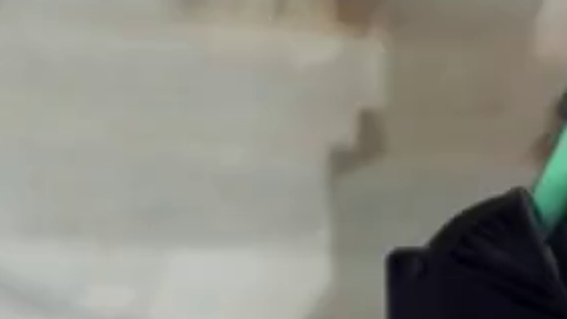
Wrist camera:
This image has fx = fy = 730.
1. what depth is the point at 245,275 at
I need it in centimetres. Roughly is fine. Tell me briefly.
31 cm from the camera.
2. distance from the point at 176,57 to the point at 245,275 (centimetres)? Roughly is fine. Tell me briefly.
About 9 cm, straight-line.
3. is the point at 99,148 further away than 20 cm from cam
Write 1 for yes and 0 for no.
1
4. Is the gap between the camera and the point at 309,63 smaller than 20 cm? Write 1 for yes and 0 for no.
0
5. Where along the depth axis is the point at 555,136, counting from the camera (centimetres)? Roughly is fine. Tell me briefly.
Somewhere near 30 cm.
